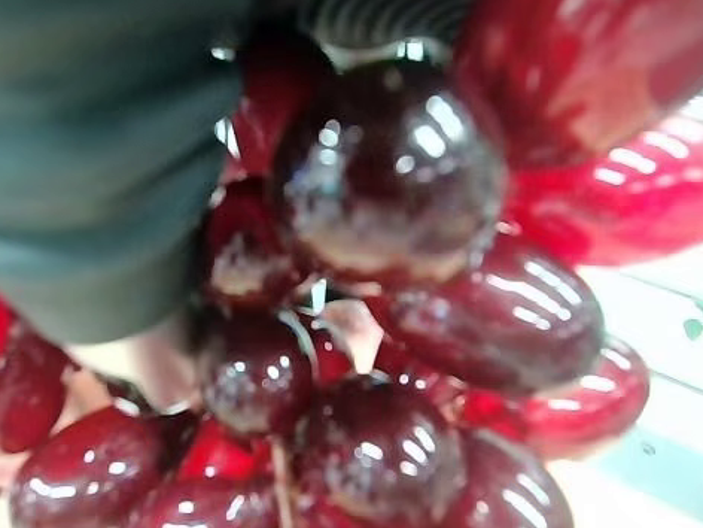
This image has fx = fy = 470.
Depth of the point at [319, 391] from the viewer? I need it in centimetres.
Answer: 8.0 centimetres
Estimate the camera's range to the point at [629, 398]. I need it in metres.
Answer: 0.103 metres
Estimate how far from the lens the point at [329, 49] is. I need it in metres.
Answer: 0.084 metres
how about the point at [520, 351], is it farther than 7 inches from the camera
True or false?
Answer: False
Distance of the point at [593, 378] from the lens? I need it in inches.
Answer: 4.0 inches
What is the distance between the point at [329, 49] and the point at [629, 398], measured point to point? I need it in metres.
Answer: 0.090 metres
